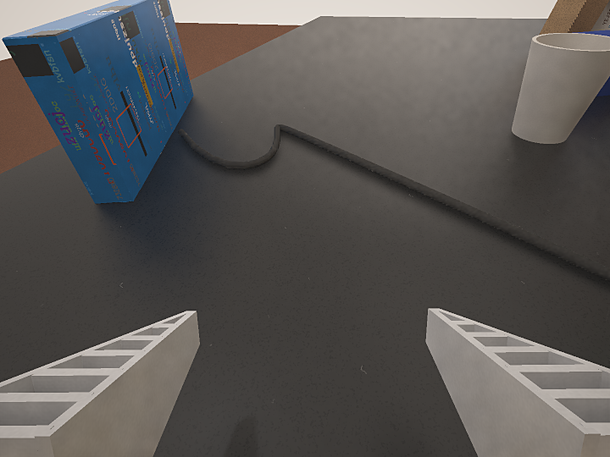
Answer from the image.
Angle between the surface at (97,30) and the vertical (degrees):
0°
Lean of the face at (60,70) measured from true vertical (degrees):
0°
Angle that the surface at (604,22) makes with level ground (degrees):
90°
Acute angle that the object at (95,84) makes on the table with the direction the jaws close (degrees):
86°
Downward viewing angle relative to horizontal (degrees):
41°
